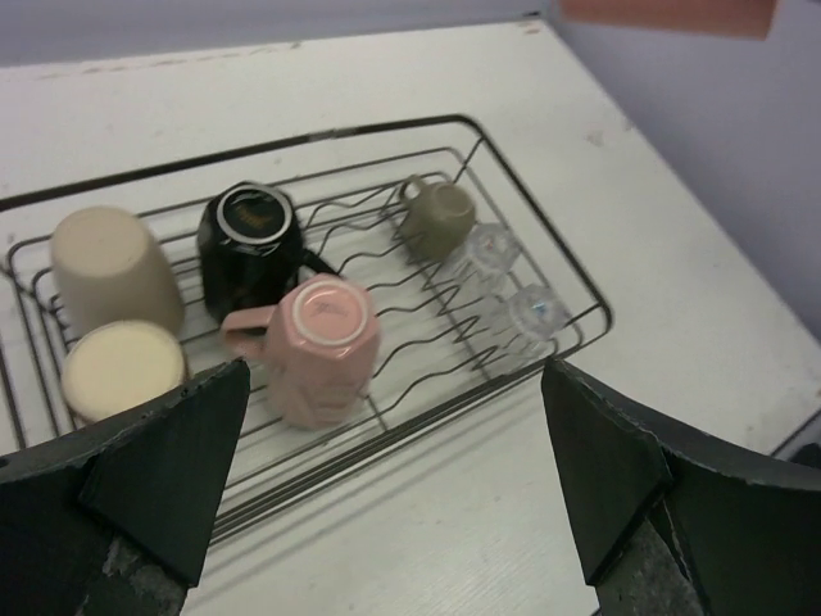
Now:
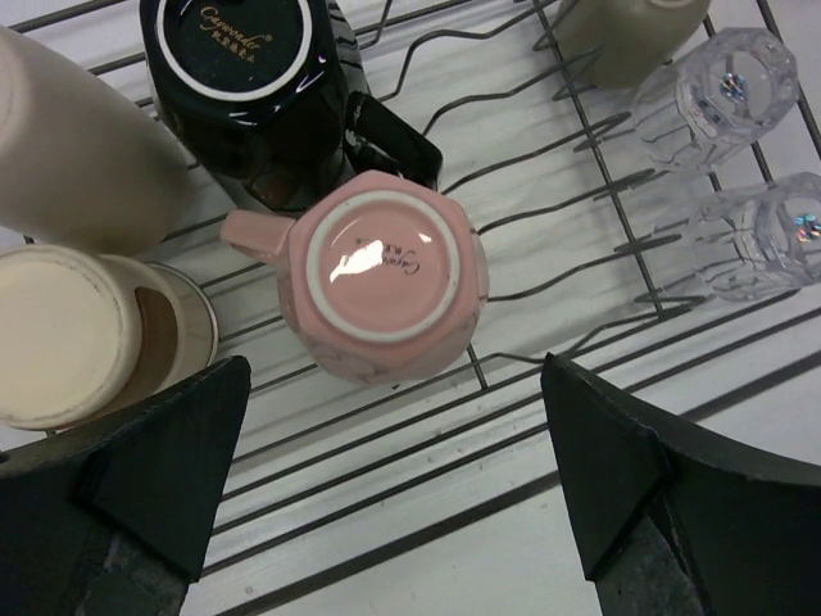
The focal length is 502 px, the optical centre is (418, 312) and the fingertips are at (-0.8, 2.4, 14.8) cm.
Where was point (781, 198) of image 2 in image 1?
[526, 297]
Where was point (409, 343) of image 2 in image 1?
[347, 345]
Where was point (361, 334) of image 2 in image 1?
[323, 342]
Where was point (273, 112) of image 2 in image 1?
[272, 249]
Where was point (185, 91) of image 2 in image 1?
[229, 240]
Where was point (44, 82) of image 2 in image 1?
[150, 242]
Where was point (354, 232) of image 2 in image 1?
[316, 300]
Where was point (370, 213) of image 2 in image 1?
[323, 291]
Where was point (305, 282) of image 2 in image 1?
[292, 321]
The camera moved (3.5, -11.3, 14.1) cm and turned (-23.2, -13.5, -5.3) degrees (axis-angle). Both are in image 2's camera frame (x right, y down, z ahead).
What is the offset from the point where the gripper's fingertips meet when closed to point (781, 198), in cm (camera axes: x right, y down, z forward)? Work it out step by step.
Same point in image 1: (526, 297)
Lens distortion: small
Without the rotation = (526, 297) rotated by (23.2, 13.5, 5.3) degrees = (691, 85)
Parallax in y = 85 − 198 = -113 px
Pixels from centre = 85 − 312 = -227 px
Depth = (focal length × move down − pixels from centre × move ahead) / parallax = (502 × (-11.3) − (-227) × 14.1) / (-113) = (-5672.6 − (-3200.7)) / (-113) = -2471.9 / (-113) = 21.9 cm
Right of the camera ≈ 16.1 cm
Down from the camera ≈ -5.0 cm
From the fingertips = (right, down, depth) − fingertips = (16.1, -5.0, 21.9) − (-0.8, 2.4, 14.8) = (16.9, -7.4, 7.1) cm
If I closed now, would that point be between the fingertips? no
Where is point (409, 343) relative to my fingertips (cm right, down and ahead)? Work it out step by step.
Same point in image 1: (347, 345)
Lens distortion: small
Without the rotation = (347, 345) rotated by (23.2, 13.5, 5.3) degrees = (474, 133)
Parallax in y = 133 − 343 = -210 px
Pixels from centre = 133 − 312 = -179 px
Depth = (focal length × move down − pixels from centre × move ahead) / parallax = (502 × (-11.3) − (-179) × 14.1) / (-210) = (-5672.6 − (-2523.9)) / (-210) = -3148.7 / (-210) = 15.0 cm
Right of the camera = (x − centre x) × depth / focal length = (409 − 418) × 15.0 / 502 = -0.3 cm
Down from the camera = (y − centre y) × depth / focal length = (343 − 312) × 15.0 / 502 = 0.9 cm
From the fingertips = (right, down, depth) − fingertips = (-0.3, 0.9, 15.0) − (-0.8, 2.4, 14.8) = (0.5, -1.5, 0.2) cm
If I closed now, would that point be between the fingertips? maybe
